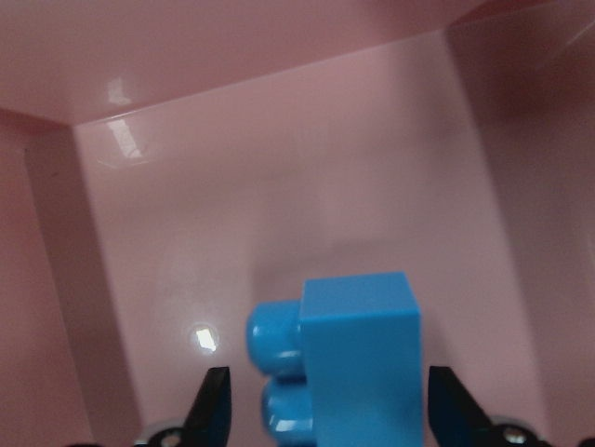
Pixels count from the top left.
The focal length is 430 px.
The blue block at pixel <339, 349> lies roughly 1.0 inches from the fingertips.
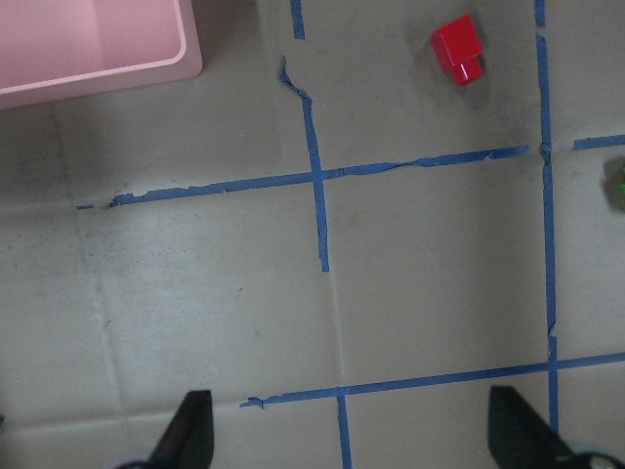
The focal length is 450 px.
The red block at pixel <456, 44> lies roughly 14.6 inches from the fingertips.
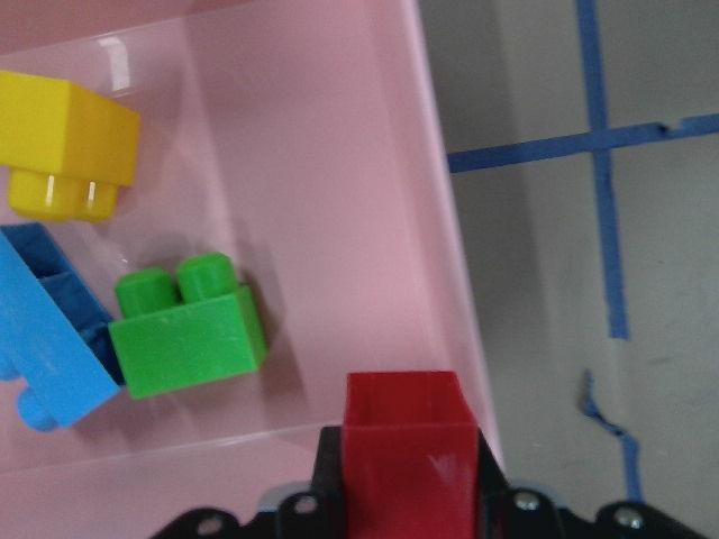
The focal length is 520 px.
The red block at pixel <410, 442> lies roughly 1.6 inches from the fingertips.
